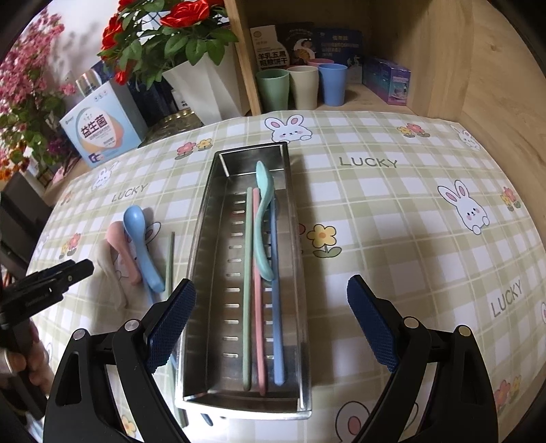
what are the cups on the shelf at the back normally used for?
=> they're normally used for holding drinks.
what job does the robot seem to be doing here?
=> it looks like it's sorting spoons and chopsticks into a metal tray.
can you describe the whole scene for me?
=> a table with a checked, bunny-print tablecloth has a long metal tray holding some colourful utensils, with more lying to its left. black gripper fingers show at the bottom and another gripper comes in from the left. behind the tray there's a white vase of red flowers and a wooden shelf with cups and boxes.
Which is closer to where the photo was taken from, the point at x=121, y=99 or the point at x=290, y=201?
=> the point at x=290, y=201
